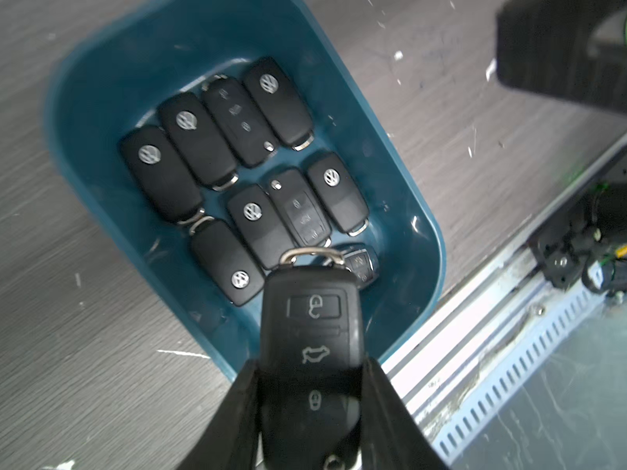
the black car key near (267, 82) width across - 3.2 cm
